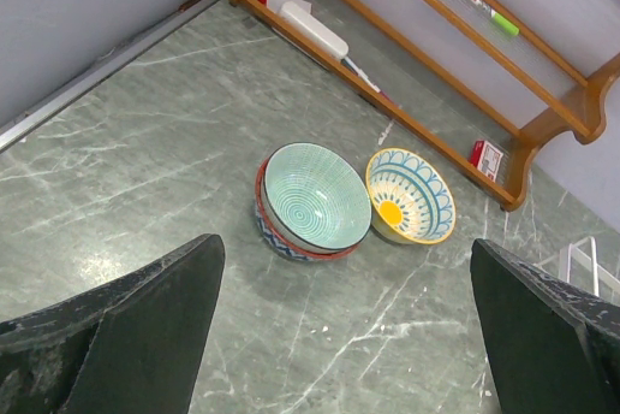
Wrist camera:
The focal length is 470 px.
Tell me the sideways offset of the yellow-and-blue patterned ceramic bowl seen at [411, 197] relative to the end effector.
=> Measured sideways from the fingers, the position of the yellow-and-blue patterned ceramic bowl seen at [411, 197] is 7.1 cm right.
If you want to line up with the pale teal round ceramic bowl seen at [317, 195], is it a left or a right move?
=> To line up with the pale teal round ceramic bowl seen at [317, 195], the gripper must shift left.
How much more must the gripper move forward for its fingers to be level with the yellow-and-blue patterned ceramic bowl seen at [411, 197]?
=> Depth-wise, along the approach, the yellow-and-blue patterned ceramic bowl seen at [411, 197] lies in front of the fingers by 28.4 cm.
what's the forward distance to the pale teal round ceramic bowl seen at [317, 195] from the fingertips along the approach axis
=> Measured along the approach axis, the fingertips are short of the pale teal round ceramic bowl seen at [317, 195] by 21.2 cm.
